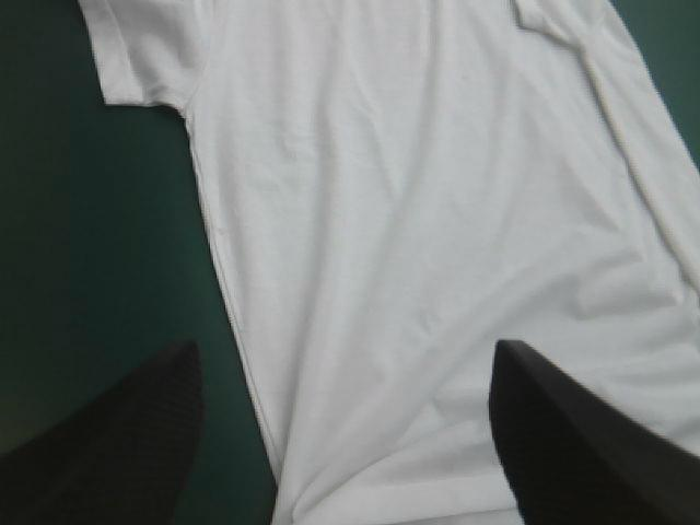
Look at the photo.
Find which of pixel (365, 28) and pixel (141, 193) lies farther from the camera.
pixel (365, 28)

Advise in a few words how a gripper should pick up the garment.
Pinch an edge gently and lift slowly.

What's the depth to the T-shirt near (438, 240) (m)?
about 0.408 meters

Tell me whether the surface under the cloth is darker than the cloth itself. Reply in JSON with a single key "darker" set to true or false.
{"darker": true}

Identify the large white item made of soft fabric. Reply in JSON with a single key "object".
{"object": "T-shirt"}

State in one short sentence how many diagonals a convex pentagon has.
A convex pentagon has five diagonals.

